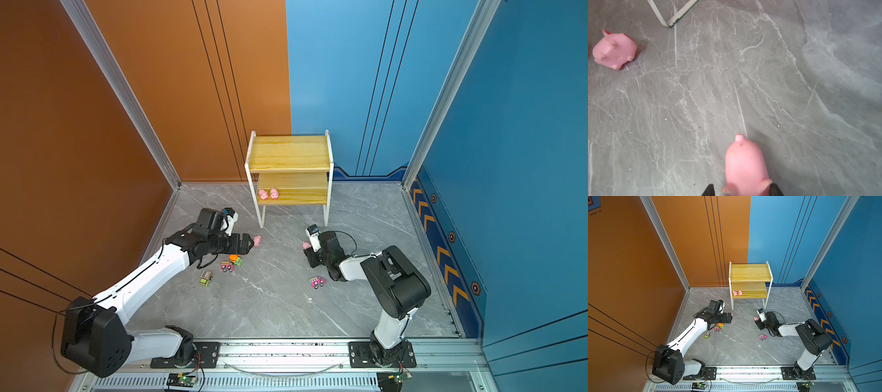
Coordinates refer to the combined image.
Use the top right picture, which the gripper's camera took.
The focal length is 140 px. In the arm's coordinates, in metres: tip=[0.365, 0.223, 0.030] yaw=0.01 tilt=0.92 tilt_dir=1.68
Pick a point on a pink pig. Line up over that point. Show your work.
Pink pig: at (744, 167)
Going straight down, the gripper lands at: (740, 190)
Offset right in the picture ≈ 0.004 m
Offset up in the picture ≈ 0.013 m
Picture right, in the arm's axes = (cos(yaw), sin(yaw)) = (cos(0.01), sin(0.01)) = (1.000, 0.010)
Picture up, in the arm's axes = (-sin(yaw), cos(yaw)) = (-0.010, 1.000)
Move = offset right × picture right + offset up × picture up = 0.004 × (1.000, 0.010) + 0.013 × (-0.010, 1.000) = (0.004, 0.013) m
New position = tip + move = (0.365, 0.223) + (0.004, 0.013) = (0.369, 0.236) m
Distance to move = √(0.004² + 0.013²) = 0.014 m
Lined up to begin with (within 0.02 m)? 0.014 < 0.02, so yes
